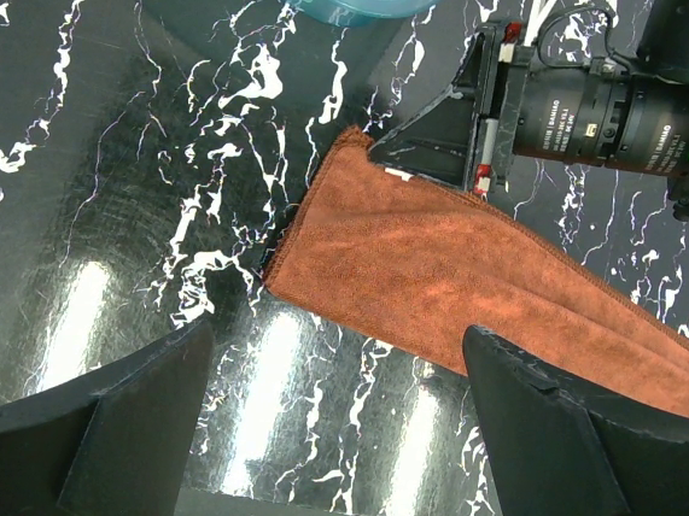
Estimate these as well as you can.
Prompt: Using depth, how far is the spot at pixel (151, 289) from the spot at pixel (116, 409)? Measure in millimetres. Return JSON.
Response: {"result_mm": 243}

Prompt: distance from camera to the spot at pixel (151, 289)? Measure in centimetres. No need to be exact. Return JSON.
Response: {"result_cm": 31}

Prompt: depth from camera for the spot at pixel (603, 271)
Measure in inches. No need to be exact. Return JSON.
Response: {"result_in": 17}

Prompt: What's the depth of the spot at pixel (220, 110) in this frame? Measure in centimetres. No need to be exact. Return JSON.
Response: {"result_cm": 33}

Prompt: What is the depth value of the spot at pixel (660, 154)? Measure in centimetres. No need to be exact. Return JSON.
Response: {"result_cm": 26}

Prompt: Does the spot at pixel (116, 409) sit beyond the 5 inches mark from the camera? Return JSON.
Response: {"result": false}

